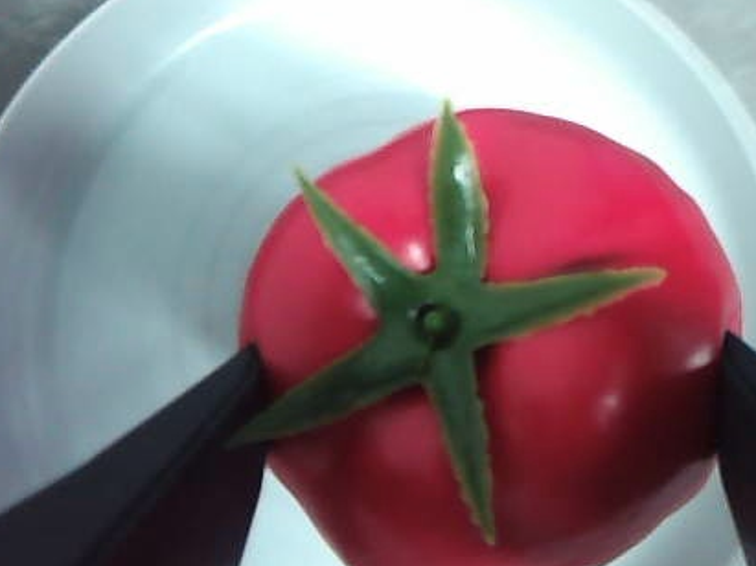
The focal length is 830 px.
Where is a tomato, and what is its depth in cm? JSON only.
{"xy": [490, 311], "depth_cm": 9.6}
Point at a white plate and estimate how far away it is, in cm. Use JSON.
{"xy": [293, 41], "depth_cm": 21.0}
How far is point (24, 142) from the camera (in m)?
0.186
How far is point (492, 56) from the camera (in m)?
0.217
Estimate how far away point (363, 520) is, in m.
0.098
